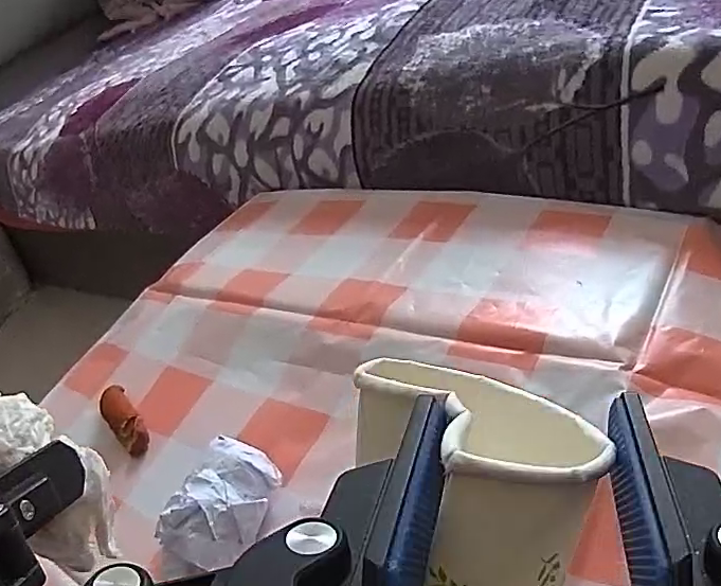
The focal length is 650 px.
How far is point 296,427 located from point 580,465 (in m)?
0.314

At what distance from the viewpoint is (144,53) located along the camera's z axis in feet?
4.381

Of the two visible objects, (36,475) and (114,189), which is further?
(114,189)

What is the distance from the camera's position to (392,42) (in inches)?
25.44

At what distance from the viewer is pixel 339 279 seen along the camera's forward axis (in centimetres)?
49.4

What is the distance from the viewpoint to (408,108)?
57.3cm

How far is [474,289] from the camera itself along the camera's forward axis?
42.9cm

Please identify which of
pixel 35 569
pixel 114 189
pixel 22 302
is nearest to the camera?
pixel 35 569

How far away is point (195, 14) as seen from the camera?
155.9cm

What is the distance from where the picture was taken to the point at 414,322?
42.0 centimetres

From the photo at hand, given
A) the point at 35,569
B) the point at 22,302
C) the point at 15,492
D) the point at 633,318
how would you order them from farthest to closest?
the point at 22,302
the point at 633,318
the point at 15,492
the point at 35,569

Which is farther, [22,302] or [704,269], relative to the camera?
[22,302]

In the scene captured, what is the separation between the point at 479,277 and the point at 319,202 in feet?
0.765

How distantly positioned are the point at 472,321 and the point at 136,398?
0.268m

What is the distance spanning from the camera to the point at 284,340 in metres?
0.461

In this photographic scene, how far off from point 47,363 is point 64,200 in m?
0.325

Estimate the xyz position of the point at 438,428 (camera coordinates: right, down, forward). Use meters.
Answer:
(0.013, 0.023, 0.111)

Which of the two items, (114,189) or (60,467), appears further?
(114,189)

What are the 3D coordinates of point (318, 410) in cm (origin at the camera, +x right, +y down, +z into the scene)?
(-2.8, 7.3, 40.8)

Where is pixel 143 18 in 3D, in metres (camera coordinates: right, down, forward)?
(-0.679, -0.771, 1.735)

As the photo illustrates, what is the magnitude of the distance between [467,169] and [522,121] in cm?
6.7

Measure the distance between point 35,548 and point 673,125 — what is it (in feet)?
1.562

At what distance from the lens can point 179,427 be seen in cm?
44.3
